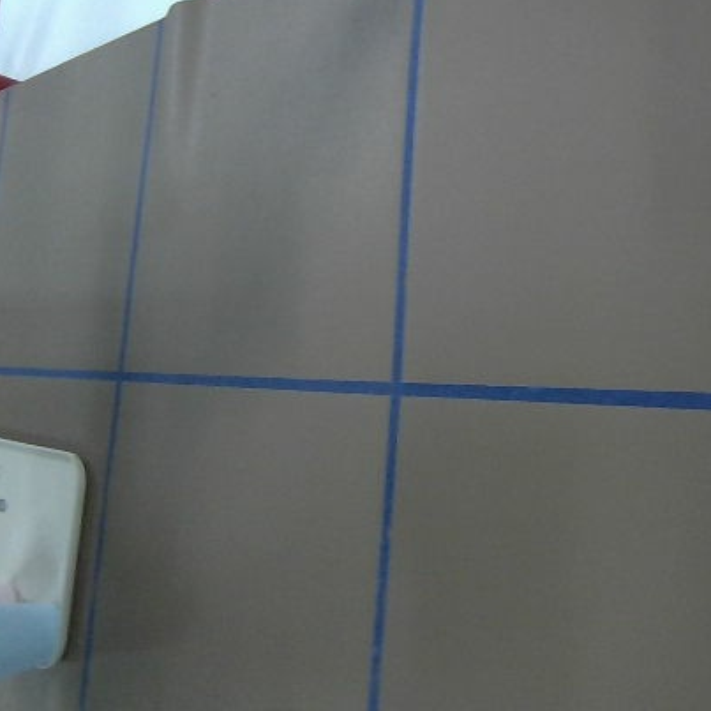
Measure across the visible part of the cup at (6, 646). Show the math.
True span ≈ 6.6 cm
Edge pixels: (5, 606), (8, 676)
Apparent span = √((8 − 5)² + (676 − 606)²) = 70 px
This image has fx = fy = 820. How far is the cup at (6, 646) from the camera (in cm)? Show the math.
Depth = focal length × true span / apparent span = 820 × 6.6 / 70 = 77.3 cm
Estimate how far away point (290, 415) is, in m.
0.673
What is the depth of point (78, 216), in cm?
96.6
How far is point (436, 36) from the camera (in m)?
0.635
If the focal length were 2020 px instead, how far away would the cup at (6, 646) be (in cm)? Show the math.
Depth = focal length × true span / apparent span = 2020 × 6.6 / 70 = 190.5 cm
